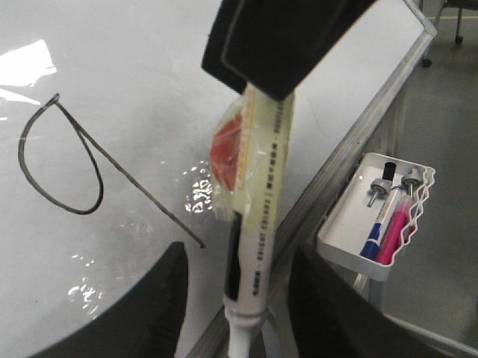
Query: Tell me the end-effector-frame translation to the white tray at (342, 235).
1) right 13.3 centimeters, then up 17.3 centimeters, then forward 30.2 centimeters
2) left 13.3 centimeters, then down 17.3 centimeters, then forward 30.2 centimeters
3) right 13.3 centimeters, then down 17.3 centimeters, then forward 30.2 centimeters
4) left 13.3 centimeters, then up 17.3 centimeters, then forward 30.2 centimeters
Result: 3) right 13.3 centimeters, then down 17.3 centimeters, then forward 30.2 centimeters
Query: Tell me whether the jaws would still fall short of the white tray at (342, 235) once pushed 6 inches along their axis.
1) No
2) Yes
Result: 2) Yes
